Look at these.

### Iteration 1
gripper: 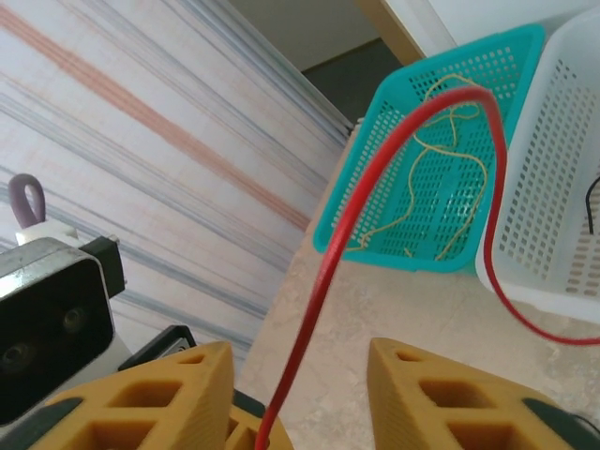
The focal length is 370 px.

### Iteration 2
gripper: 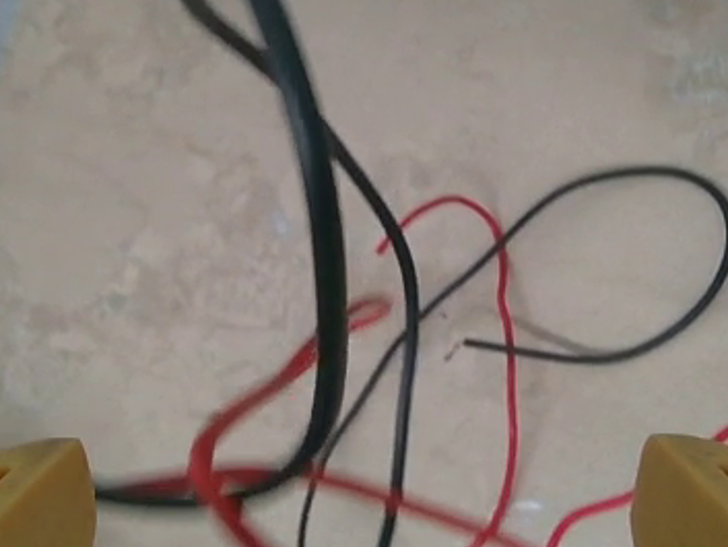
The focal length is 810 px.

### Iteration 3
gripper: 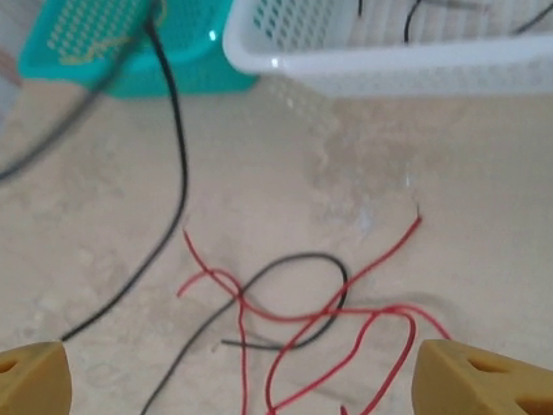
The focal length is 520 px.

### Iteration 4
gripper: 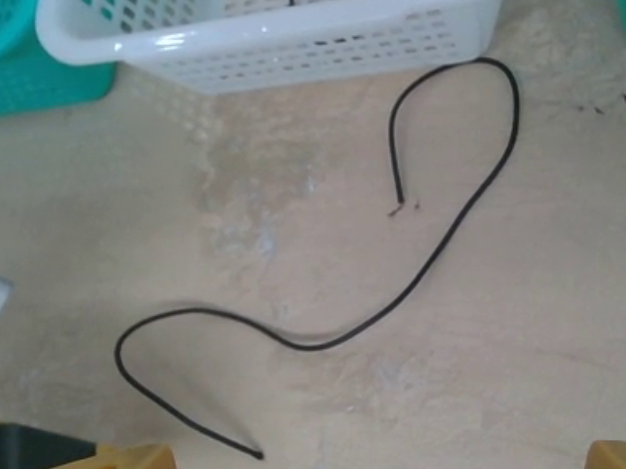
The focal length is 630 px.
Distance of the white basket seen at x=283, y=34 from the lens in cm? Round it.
29 cm
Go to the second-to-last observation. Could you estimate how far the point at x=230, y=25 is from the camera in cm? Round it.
37 cm
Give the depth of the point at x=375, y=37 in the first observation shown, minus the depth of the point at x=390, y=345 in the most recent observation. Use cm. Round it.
233 cm
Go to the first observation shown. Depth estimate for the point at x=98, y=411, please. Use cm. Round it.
6 cm
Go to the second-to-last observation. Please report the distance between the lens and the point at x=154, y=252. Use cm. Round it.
46 cm
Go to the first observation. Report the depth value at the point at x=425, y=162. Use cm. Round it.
62 cm
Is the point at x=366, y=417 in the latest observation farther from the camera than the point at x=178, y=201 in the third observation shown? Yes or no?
no
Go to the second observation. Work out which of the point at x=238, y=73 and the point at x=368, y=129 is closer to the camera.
the point at x=368, y=129
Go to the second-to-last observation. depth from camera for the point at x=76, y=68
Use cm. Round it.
45 cm
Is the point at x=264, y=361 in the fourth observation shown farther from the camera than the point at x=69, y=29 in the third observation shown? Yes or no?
no
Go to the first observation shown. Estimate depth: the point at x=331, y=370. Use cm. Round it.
56 cm
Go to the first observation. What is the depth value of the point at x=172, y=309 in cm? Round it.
71 cm
